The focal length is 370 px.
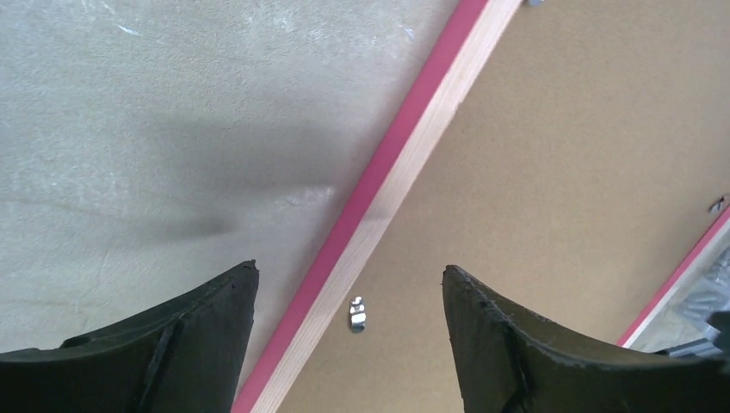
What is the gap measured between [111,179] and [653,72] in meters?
0.285

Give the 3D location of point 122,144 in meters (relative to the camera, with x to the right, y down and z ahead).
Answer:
(-0.091, -0.024, 0.134)

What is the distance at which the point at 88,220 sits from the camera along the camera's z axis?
14.1 centimetres

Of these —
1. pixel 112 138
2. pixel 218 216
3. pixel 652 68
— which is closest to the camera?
pixel 112 138

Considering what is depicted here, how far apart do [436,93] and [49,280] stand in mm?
175

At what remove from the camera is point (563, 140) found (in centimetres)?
21.3

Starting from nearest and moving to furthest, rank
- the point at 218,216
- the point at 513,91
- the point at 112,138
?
the point at 112,138 < the point at 218,216 < the point at 513,91

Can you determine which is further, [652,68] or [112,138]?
[652,68]

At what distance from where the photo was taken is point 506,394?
0.082 metres

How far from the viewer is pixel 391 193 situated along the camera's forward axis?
0.574ft

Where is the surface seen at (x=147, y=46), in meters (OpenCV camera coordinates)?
(-0.076, -0.055, 0.124)

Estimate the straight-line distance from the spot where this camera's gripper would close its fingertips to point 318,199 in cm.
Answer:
4.3

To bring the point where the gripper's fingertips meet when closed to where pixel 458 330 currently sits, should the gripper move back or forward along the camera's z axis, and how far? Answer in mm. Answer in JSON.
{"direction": "back", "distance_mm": 25}

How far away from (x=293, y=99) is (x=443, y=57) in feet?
0.221

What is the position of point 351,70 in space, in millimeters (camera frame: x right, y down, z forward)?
(-8, -58, 154)

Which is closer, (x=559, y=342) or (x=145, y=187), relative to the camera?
(x=559, y=342)

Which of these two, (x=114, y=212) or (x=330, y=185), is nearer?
(x=114, y=212)

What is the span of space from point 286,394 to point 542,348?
189mm

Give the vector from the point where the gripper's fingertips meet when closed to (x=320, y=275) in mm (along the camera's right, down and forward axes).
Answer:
(-17, 9, 36)

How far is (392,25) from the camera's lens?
0.152 meters

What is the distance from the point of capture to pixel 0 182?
125 millimetres

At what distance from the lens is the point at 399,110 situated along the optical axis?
170 mm

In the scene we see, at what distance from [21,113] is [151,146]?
3.7cm

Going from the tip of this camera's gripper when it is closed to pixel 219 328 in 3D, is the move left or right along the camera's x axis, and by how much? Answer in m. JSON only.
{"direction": "left", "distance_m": 0.036}

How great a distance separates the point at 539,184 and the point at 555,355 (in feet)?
0.580

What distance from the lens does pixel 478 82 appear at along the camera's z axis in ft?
0.564

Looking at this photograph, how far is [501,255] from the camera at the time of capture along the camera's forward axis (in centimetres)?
23.7
